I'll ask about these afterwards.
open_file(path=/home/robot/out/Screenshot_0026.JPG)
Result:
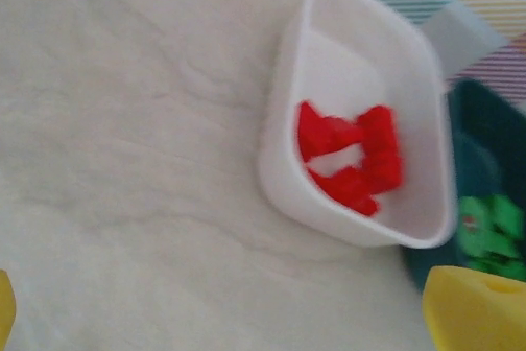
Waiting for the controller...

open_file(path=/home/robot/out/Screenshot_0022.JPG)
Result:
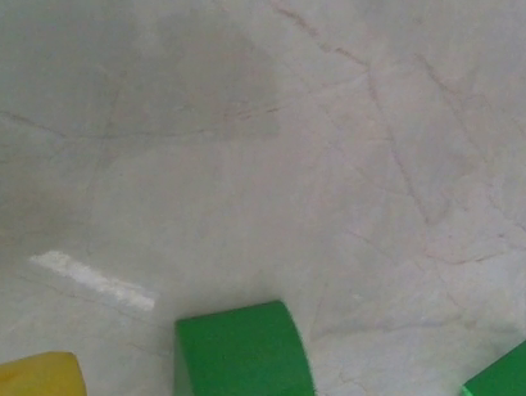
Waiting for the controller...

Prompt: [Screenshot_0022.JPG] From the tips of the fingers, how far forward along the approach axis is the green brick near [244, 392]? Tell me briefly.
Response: The approach-axis offset between the TCP and the green brick near [244, 392] is 2.2 centimeters.

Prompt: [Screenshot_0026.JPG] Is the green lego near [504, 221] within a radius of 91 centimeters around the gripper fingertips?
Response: yes

